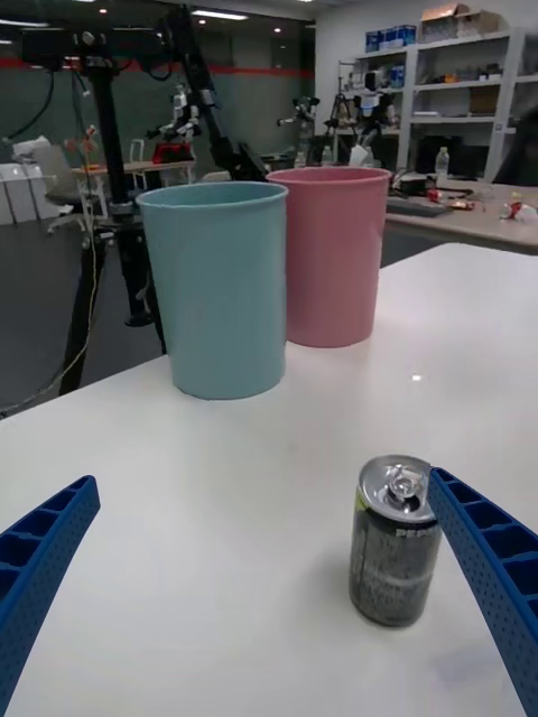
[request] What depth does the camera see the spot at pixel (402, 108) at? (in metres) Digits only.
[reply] 6.808
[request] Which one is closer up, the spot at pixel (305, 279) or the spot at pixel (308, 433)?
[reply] spot at pixel (308, 433)
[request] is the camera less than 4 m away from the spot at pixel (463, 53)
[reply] no
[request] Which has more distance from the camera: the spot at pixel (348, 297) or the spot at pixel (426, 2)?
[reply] spot at pixel (426, 2)
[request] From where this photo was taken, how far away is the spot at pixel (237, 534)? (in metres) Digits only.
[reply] 0.349
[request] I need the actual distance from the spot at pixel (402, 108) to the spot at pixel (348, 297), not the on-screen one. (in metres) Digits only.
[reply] 7.588
